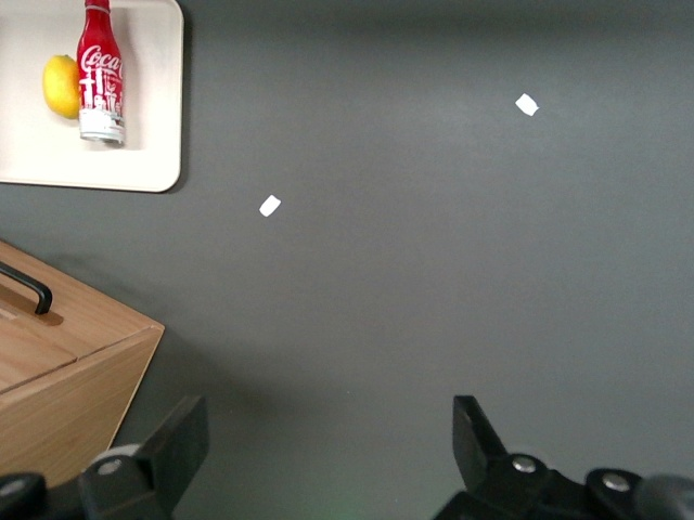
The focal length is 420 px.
Q1. Would a gripper entering from the right border of the photo reach the bottle at <100, 62> sooner than one entering from the left border?
A1. No.

Q2. To put the lemon dead centre, is aiming the camera a bit more to the right the correct fix?
A2. No.

Q3. Which vertical edge of the frame is the closest one to the bottle at <100, 62>, left or right?
A3. Left.

